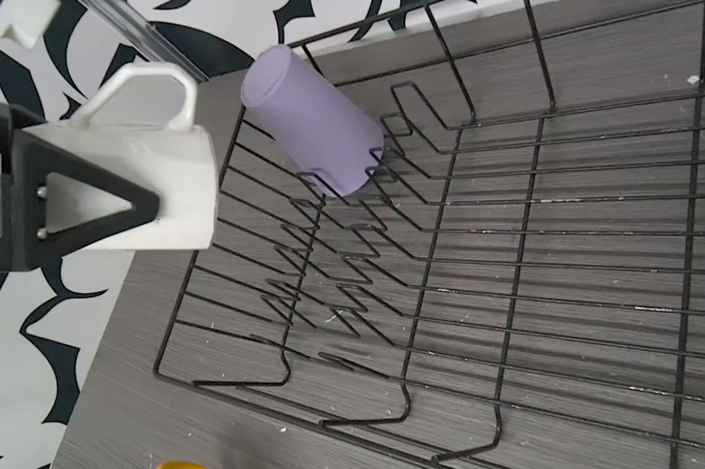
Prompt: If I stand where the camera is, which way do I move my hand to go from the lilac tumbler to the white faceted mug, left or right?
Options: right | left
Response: left

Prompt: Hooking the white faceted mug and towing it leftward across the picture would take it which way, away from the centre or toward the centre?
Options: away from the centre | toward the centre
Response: away from the centre

